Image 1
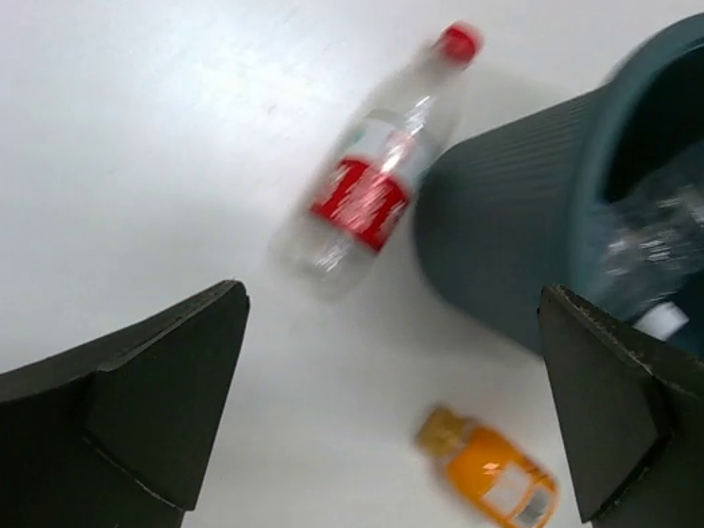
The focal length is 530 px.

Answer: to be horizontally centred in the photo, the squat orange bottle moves left.
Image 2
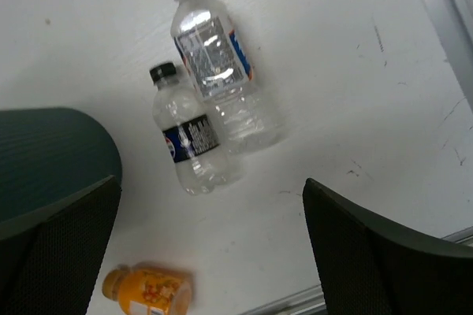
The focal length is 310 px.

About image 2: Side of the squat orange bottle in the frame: left.
